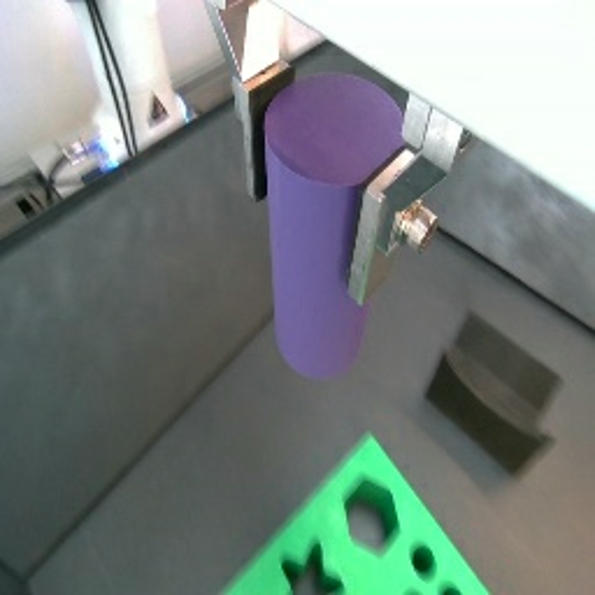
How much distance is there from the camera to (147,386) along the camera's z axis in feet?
1.390

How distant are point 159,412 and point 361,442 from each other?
0.242 m

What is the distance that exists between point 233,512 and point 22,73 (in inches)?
28.90

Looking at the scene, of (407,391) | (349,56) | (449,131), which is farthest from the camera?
(349,56)

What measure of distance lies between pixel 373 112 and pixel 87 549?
41.8 centimetres

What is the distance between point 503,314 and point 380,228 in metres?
0.495

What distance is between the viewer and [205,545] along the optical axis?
37.5 cm

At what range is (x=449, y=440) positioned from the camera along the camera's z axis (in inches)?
17.03

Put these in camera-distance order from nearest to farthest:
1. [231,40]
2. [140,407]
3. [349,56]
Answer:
1. [231,40]
2. [140,407]
3. [349,56]

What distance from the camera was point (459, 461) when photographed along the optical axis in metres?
0.420

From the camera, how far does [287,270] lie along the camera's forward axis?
0.499ft

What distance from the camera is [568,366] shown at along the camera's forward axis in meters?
0.483

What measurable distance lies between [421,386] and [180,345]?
1.012 feet

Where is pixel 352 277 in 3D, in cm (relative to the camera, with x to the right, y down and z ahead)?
(2.4, -0.6, 14.0)

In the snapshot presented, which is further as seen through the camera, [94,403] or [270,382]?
[270,382]

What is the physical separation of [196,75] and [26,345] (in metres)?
0.782

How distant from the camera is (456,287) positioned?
1.812 ft

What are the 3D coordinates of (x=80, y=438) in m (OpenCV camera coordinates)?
(-0.224, 0.110, 0.384)

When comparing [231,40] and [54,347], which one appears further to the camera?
[54,347]

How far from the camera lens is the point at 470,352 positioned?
48.2 centimetres

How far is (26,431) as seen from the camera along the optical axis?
0.356 m

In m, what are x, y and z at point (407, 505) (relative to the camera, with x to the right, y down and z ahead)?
(0.113, 0.148, 0.348)

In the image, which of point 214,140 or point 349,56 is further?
point 349,56
